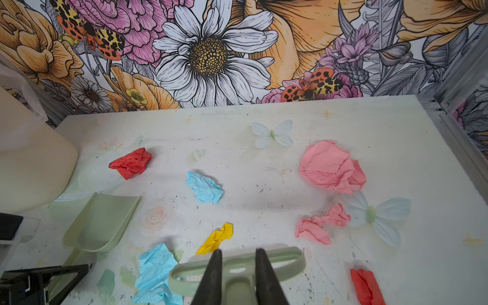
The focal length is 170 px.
I'm curious how wide the small pink scrap at (329,168) is. Measure in millimeters. -> 77 millimeters
Estimate the true distance between the small pink scrap at (329,168) and the red scrap at (129,164). Measure in millimeters. -> 428 millimeters
What's the camera depth reading for the small pink scrap at (329,168) in millimeters? -> 310 millimeters
